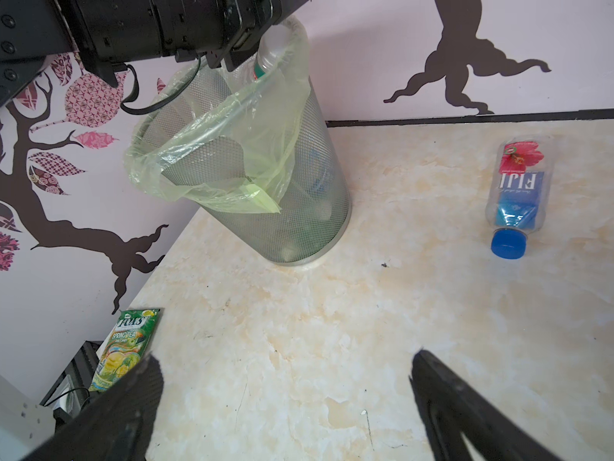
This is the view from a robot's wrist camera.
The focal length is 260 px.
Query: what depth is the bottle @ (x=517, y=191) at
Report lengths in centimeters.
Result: Its depth is about 33.0 cm.
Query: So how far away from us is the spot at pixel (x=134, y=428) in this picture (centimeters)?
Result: Around 7.9 cm.
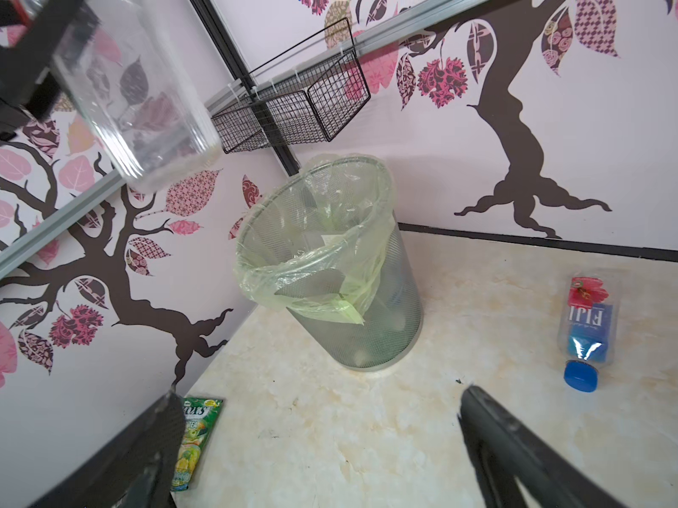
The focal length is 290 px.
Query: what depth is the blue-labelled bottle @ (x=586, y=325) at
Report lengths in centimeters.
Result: Its depth is about 39.6 cm.
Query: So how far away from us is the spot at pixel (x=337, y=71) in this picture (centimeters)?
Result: Around 58.0 cm.
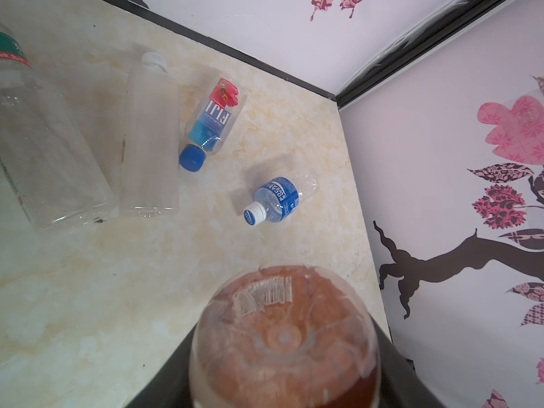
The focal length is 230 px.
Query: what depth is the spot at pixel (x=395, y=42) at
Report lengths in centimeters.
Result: Its depth is about 56.1 cm.
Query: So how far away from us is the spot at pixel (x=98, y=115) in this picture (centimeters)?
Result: Around 28.8 cm.
